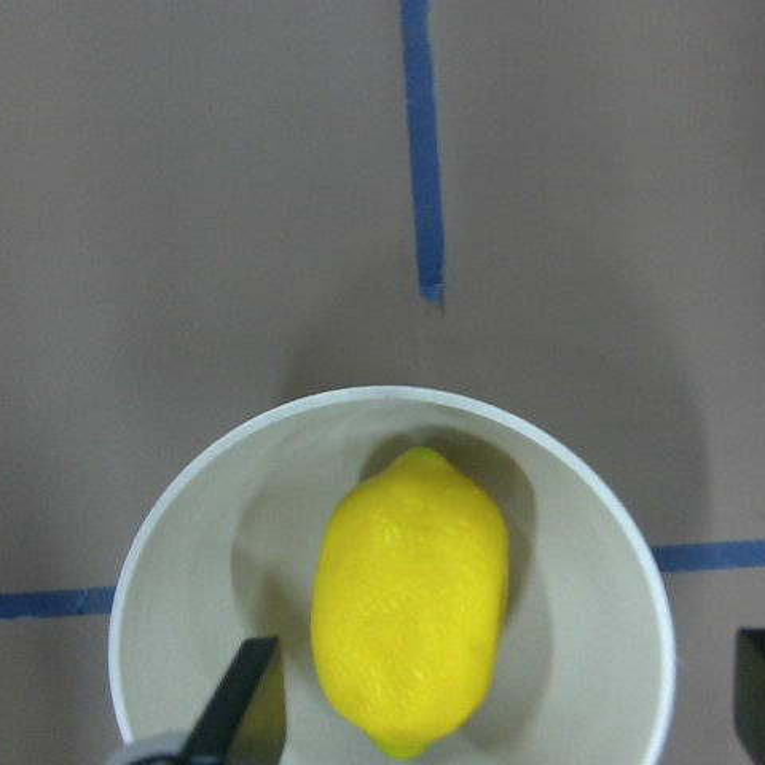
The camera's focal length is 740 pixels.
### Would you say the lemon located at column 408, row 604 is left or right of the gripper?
left

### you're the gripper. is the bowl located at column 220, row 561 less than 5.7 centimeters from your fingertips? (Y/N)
N

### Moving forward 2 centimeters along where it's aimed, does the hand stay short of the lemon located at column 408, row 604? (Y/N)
Y

